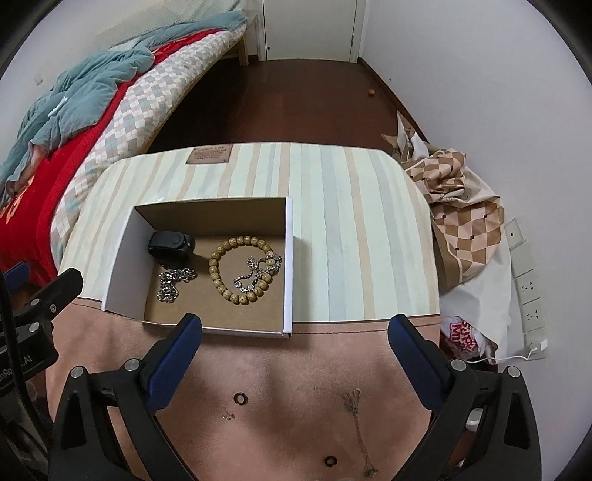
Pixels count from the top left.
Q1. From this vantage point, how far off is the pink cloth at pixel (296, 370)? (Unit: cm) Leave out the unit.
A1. 20.6

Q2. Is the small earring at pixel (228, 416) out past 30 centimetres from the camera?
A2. no

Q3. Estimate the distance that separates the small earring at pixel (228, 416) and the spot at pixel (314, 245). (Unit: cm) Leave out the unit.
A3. 21.3

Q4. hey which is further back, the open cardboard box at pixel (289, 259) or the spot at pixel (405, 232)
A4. spot at pixel (405, 232)

